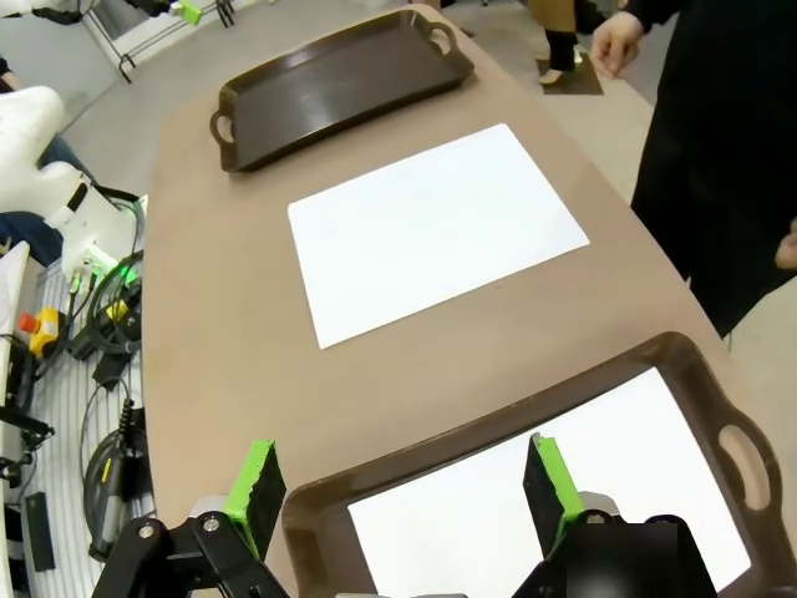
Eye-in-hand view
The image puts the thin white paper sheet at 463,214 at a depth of forty-nine centimetres.
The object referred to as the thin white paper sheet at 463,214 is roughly thirty centimetres long.
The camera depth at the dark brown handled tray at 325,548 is thirty-five centimetres.
